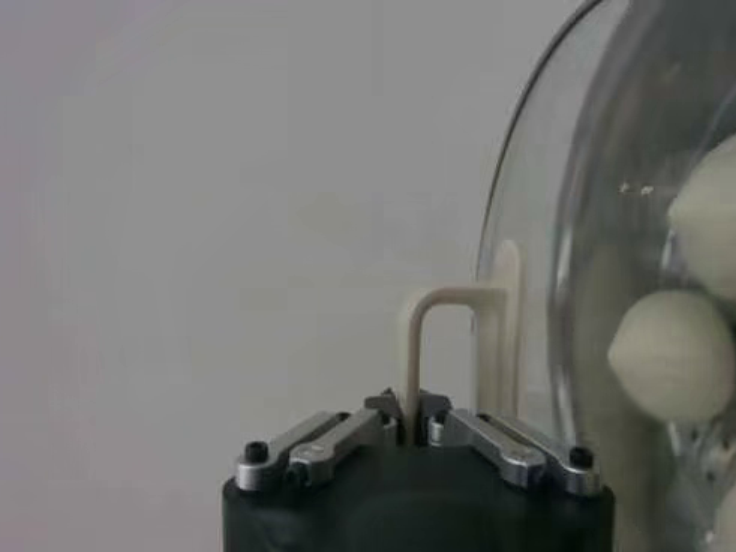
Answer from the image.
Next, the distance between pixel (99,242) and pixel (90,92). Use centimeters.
15.8 cm
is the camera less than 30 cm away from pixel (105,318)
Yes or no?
no
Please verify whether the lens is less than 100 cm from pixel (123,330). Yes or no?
yes
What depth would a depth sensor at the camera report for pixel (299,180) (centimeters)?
52.3 cm
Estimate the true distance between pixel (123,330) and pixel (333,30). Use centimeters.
38.3 cm
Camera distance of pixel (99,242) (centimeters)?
52.1 cm
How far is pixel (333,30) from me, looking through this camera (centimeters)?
52.4 cm
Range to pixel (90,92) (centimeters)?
52.4 cm
